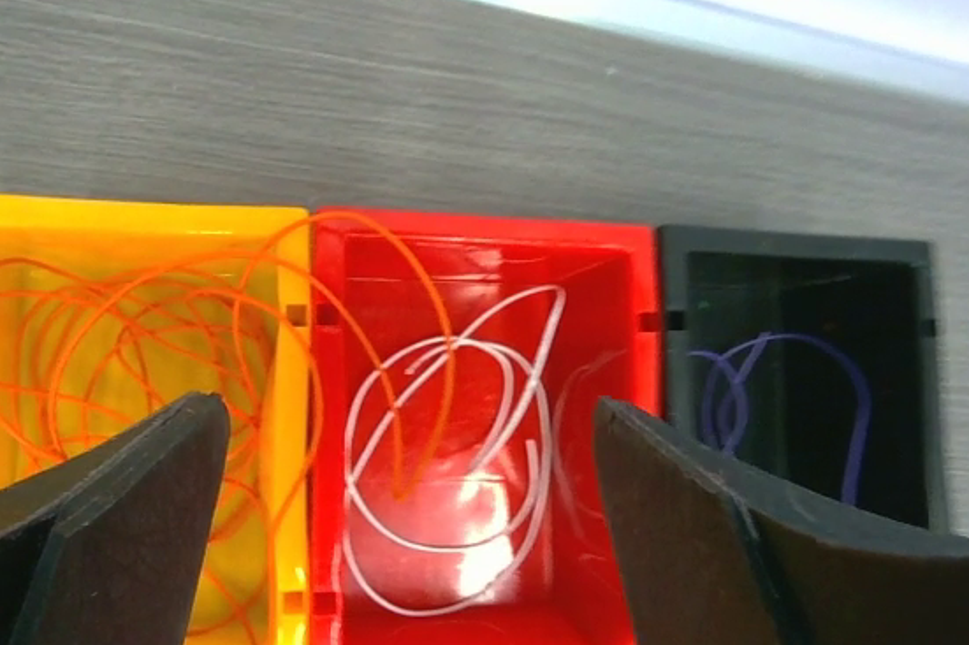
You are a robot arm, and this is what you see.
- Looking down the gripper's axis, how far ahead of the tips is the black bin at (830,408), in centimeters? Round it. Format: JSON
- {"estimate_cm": 9}
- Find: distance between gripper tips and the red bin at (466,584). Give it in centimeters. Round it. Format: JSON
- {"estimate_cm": 17}
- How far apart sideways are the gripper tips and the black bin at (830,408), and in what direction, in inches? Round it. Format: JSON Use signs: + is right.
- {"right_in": 7}
